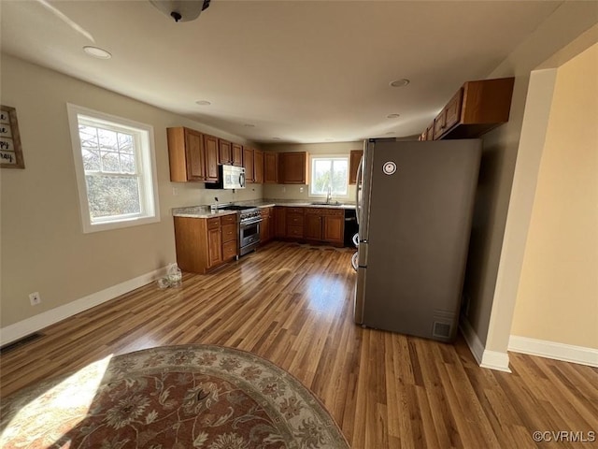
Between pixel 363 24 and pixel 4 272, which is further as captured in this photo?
pixel 4 272

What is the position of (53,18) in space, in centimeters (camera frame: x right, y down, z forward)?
(-155, -130, 153)

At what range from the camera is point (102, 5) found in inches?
55.2

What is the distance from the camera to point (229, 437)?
1.32 m

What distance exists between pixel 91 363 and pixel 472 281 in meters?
3.26

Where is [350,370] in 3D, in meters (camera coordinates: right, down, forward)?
(0.39, 1.10, 1.82)

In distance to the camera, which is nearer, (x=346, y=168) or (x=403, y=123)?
(x=403, y=123)

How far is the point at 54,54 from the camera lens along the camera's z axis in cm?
196

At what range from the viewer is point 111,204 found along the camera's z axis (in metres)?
2.96

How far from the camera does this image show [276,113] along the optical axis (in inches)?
138

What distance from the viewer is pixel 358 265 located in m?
2.32

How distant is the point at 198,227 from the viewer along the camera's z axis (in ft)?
11.8

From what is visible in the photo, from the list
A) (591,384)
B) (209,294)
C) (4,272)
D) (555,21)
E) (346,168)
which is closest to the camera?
(555,21)

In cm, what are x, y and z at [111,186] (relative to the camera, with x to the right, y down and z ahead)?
(-228, -46, 294)

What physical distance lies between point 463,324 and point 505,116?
182 centimetres

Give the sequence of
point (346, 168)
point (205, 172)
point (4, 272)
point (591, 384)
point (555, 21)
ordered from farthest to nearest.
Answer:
point (346, 168) → point (205, 172) → point (4, 272) → point (591, 384) → point (555, 21)

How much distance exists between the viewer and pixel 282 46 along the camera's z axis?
1.81 meters

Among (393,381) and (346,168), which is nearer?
(393,381)

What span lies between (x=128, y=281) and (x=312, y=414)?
281cm

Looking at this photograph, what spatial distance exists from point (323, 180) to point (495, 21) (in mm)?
4673

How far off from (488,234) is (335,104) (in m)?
2.23

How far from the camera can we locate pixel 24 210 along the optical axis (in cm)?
214

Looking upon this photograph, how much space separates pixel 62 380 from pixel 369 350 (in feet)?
7.51
